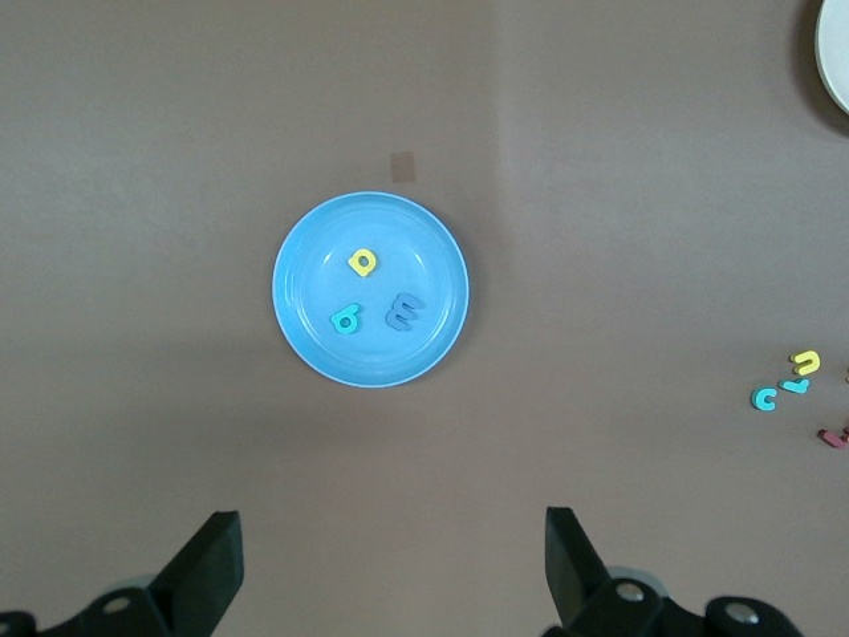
Width-wise, the blue plate comes in at 0.199 m.
The camera sees the blue plate at a depth of 0.537 m.
